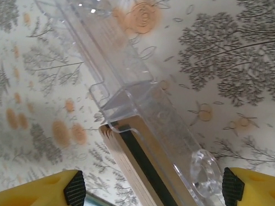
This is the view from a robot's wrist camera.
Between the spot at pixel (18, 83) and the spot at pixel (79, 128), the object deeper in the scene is the spot at pixel (18, 83).
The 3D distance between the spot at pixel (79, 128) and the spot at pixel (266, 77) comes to 22.3 cm.
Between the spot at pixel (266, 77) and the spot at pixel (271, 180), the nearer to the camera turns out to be the spot at pixel (271, 180).
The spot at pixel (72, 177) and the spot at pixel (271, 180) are 7.2 cm apart.
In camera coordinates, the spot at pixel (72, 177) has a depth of 8.5 cm.
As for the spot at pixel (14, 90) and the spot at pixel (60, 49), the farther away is the spot at pixel (14, 90).
